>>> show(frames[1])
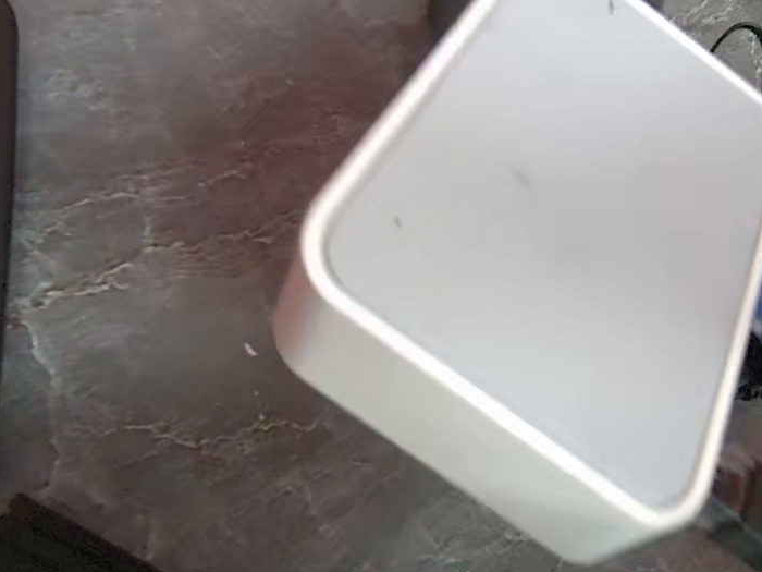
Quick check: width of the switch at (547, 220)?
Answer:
0.069 m
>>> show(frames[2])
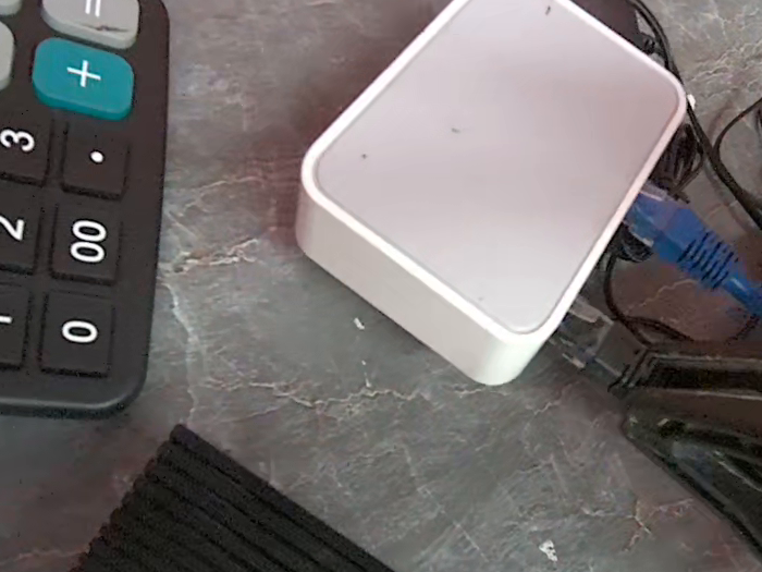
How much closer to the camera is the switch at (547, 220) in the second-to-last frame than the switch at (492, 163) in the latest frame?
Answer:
0.068 m
